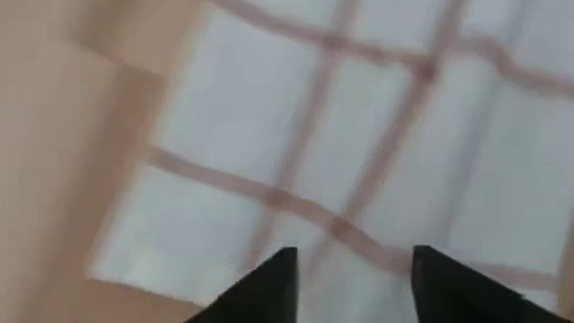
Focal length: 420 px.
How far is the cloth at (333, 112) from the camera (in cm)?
16.5
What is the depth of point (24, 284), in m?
0.162
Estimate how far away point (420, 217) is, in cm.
16.1
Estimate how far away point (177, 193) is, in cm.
16.4
